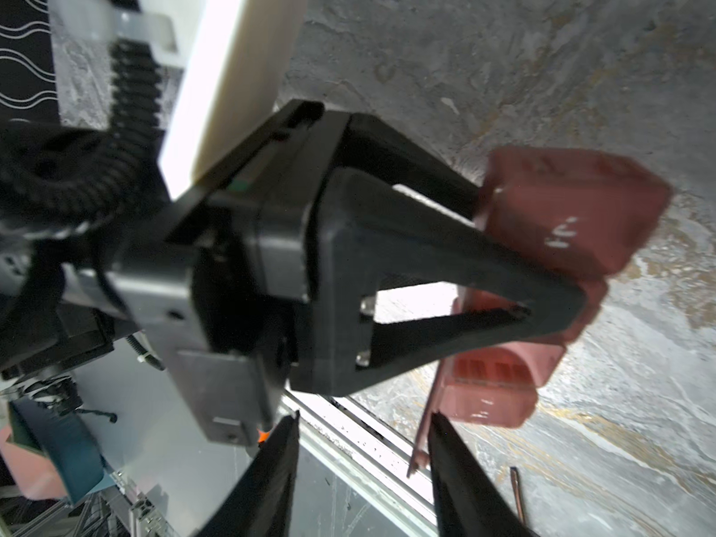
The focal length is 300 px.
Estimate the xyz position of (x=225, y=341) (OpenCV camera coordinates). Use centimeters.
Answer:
(-2.7, 1.4, 6.2)

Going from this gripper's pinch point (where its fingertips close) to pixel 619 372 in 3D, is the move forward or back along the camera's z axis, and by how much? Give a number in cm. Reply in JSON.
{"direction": "forward", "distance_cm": 8.1}

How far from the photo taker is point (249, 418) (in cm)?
7.4

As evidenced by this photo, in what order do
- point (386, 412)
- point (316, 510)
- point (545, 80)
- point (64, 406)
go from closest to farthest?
1. point (545, 80)
2. point (386, 412)
3. point (316, 510)
4. point (64, 406)

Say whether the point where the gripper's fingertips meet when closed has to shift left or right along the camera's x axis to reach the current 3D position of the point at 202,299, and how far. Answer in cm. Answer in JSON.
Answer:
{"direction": "left", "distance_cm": 2.8}

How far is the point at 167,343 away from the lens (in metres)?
0.058

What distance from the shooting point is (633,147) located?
0.488ft

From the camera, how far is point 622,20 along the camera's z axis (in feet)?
0.457

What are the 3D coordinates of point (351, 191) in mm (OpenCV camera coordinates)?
(-1, -16, 64)

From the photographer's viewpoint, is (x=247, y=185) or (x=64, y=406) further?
(x=64, y=406)

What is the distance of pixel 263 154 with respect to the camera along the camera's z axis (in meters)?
0.076

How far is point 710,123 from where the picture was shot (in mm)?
134

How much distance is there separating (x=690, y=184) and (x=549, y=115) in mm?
73

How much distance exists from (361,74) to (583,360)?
0.227 metres

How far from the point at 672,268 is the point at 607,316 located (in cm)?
3.8

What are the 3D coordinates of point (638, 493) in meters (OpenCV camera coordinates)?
(0.176, 0.131, 0.188)

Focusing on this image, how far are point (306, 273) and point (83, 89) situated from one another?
50.5cm

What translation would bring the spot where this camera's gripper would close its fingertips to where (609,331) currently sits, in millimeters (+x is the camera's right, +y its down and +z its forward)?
(146, -14, 78)

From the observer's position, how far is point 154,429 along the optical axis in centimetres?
50.2

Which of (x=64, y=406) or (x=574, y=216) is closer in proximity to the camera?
(x=574, y=216)

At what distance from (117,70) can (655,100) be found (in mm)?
215

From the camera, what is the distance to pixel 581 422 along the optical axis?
0.635ft

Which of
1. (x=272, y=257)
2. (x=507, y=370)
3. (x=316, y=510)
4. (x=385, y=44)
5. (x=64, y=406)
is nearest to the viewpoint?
(x=272, y=257)

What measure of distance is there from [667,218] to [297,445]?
0.657ft

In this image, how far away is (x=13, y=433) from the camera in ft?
1.960

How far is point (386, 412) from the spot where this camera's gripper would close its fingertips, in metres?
0.189

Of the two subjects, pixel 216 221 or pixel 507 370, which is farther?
pixel 507 370
